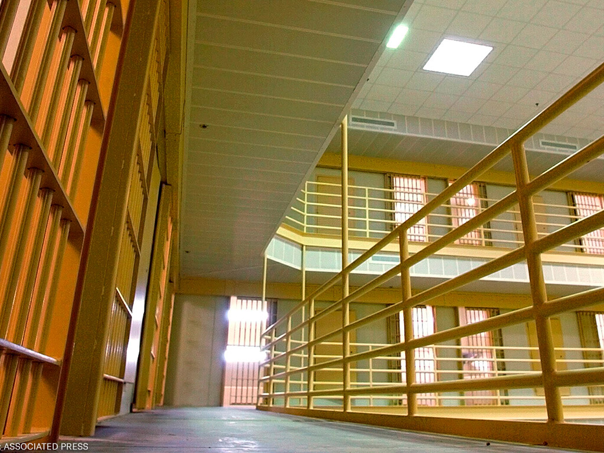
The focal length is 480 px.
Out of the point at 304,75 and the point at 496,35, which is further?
the point at 496,35

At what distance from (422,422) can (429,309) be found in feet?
29.2

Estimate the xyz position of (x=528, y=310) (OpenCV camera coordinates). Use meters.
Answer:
(0.79, 0.29, 1.66)

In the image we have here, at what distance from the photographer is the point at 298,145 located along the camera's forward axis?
4.79m

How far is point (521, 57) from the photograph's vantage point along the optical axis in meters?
8.60

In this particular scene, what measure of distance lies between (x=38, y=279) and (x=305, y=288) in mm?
9622

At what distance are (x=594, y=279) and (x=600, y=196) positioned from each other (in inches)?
164

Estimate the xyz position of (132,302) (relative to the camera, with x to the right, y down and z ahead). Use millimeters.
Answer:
(-1237, 558, 3536)

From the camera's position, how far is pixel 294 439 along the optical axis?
188cm

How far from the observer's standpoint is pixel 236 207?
6320 mm

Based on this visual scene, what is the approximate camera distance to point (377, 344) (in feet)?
33.5

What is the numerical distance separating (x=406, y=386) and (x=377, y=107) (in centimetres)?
846

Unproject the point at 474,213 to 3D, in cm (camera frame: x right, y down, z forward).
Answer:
(443, -34, 1223)

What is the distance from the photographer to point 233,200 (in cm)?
612

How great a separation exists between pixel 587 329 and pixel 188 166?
1058cm

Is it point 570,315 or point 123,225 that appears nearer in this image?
point 123,225

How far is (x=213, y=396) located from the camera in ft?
33.0

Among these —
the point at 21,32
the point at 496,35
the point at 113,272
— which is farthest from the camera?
the point at 496,35

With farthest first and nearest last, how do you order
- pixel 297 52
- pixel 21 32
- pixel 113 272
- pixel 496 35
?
pixel 496 35
pixel 297 52
pixel 113 272
pixel 21 32

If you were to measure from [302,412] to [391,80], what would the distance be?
669 centimetres

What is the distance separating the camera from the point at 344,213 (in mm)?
4679

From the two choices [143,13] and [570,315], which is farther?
[570,315]

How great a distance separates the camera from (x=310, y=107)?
13.6ft
